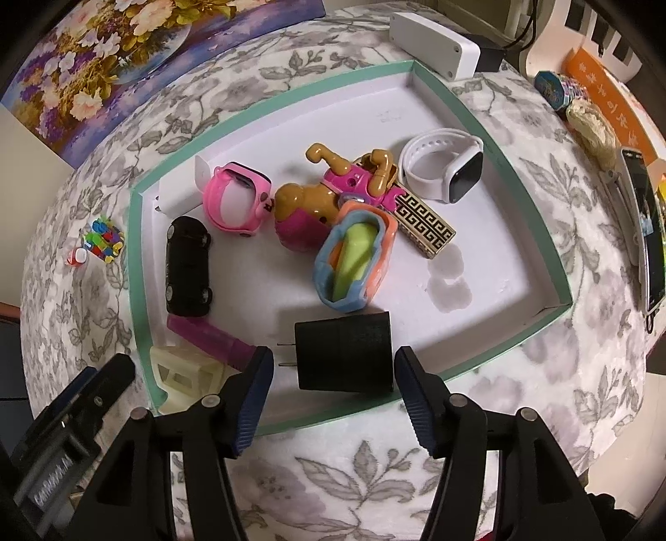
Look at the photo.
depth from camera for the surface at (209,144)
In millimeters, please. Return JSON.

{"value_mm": 180}

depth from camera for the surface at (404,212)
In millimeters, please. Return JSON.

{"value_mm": 142}

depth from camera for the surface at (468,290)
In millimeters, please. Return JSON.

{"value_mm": 144}

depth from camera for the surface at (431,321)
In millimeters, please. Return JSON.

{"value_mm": 146}

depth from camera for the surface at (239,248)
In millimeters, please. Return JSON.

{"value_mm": 174}

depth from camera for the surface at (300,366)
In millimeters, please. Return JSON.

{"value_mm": 128}

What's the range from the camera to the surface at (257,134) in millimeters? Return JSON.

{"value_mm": 190}

